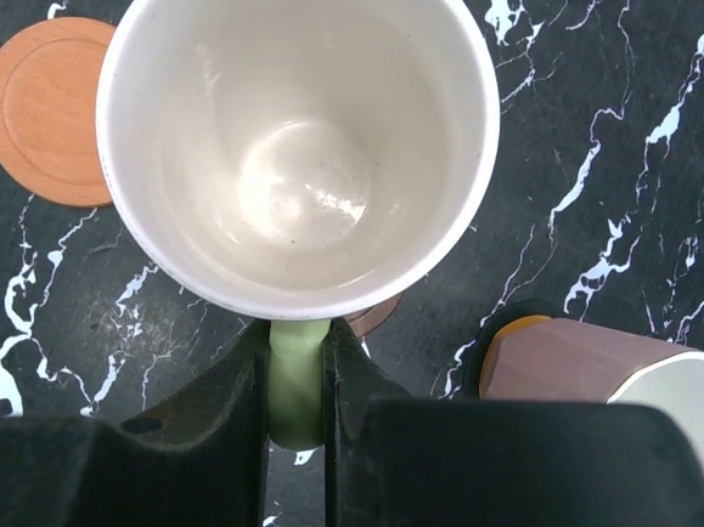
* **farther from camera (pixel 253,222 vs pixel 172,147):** Pixel 253,222.
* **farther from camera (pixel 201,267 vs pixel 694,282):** Pixel 694,282.
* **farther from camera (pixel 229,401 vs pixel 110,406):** Pixel 110,406.
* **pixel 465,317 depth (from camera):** 30.8 centimetres.
